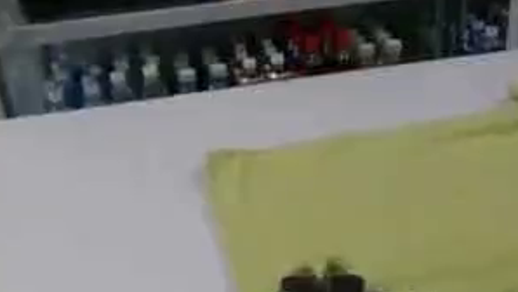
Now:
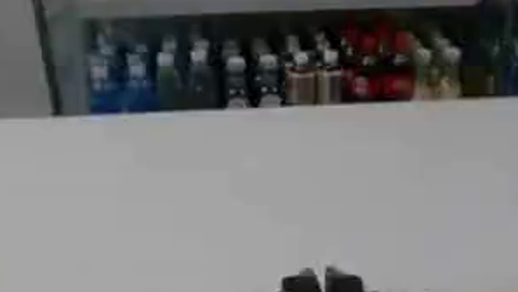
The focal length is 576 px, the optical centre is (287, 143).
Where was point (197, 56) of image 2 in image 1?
[148, 71]
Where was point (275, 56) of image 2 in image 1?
[224, 64]
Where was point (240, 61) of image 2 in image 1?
[191, 72]
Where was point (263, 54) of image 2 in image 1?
[212, 64]
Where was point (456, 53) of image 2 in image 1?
[398, 44]
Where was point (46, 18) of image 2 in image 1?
out of view
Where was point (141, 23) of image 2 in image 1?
[92, 46]
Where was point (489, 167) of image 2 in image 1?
[389, 121]
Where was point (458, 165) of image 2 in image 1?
[361, 123]
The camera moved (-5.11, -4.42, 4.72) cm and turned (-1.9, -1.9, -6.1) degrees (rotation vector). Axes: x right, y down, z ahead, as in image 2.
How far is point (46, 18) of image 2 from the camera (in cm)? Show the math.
In image 1: out of view, so can't triangulate
Estimated depth ≈ 108.1 cm
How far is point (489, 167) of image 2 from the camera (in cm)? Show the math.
In image 1: (389, 121)
Lens distortion: small
Corrected for the turn = (389, 121) rotated by (1.9, 1.9, 6.1) degrees = (412, 114)
Parallax in x = 412 − 489 = -77 px
Pixels from centre = 412 − 287 = 125 px
Depth = (focal length × move right − pixels from centre × move ahead) ÷ parallax = (576 × (-5.11) − 125 × 4.72) ÷ (-77) = (-2943.36 − 590) ÷ (-77) = -3533.36 ÷ (-77) = 45.9 cm
